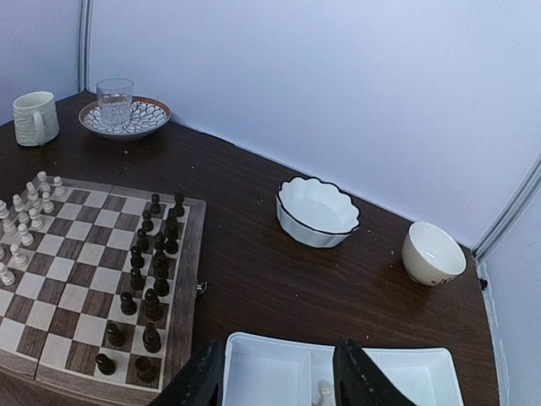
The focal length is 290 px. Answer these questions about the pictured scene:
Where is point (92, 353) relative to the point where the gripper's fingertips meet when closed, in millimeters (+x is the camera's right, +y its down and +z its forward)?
(-167, 84, 106)

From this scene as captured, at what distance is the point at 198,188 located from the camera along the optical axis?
467mm

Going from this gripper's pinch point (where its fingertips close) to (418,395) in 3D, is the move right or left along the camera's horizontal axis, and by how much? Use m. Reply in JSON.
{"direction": "right", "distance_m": 0.172}

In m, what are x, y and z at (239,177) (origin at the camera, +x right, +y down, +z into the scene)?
(-0.064, -0.044, 0.525)

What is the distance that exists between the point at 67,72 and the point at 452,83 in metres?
0.980

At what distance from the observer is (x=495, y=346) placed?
1.194 ft

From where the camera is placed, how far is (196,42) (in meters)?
0.556

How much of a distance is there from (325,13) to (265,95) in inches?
8.22

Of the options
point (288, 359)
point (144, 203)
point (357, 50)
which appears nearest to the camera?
point (288, 359)

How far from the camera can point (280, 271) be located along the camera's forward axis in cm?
37.6

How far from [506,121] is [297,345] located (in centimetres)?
55.9

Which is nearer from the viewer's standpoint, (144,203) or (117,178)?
(144,203)

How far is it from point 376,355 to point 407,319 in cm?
12.3

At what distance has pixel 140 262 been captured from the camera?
0.289 metres

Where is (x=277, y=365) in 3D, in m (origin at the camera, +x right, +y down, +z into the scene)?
(0.003, 0.171, 0.264)

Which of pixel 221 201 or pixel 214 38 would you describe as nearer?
pixel 221 201

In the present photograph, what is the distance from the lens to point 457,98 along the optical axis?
0.447 metres

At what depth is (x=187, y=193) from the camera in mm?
450

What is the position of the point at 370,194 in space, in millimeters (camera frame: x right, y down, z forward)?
(211, -15, 607)

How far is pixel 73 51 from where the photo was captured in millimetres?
618

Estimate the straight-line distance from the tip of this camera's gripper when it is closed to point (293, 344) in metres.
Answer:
0.184

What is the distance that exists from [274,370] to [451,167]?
1.669ft

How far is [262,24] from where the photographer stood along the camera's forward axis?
49.9cm

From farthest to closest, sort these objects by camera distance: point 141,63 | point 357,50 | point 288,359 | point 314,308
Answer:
point 141,63 → point 357,50 → point 314,308 → point 288,359

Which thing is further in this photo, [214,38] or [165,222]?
[214,38]

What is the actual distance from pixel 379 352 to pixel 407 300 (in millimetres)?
150

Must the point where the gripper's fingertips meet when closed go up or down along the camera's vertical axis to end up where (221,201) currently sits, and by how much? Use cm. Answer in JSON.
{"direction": "up", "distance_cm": 5.3}
